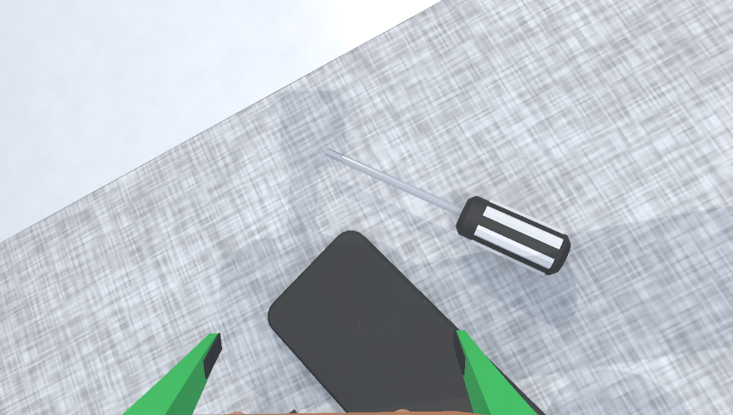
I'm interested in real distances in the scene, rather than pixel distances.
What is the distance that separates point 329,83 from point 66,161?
1.01m

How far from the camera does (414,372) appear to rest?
0.787ft

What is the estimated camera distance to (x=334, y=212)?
27.0 centimetres

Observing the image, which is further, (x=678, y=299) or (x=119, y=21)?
(x=119, y=21)

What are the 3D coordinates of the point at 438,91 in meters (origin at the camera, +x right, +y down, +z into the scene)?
(0.041, -0.065, 0.273)

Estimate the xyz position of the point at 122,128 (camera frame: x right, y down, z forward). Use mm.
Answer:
(-533, -173, 1058)

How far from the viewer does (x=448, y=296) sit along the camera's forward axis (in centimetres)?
25.2

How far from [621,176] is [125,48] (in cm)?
113.5

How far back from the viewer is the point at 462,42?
0.905 feet

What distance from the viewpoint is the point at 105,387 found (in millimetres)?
274

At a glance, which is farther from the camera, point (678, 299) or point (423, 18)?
point (423, 18)

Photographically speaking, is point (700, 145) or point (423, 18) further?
point (423, 18)

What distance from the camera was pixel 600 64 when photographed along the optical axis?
26.0 centimetres

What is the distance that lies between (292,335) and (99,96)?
1.05 m

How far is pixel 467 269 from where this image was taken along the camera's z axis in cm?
25.3

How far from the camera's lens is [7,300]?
29.5cm

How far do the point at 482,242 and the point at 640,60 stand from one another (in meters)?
0.13
